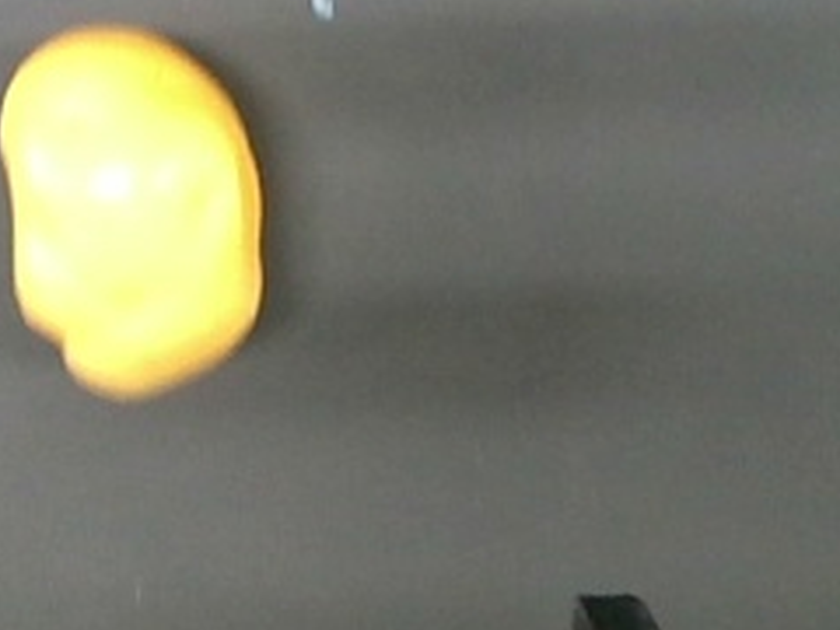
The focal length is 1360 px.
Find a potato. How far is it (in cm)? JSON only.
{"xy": [134, 211], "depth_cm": 33.3}
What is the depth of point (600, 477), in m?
0.41
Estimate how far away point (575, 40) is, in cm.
36.9
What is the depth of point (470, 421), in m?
0.40
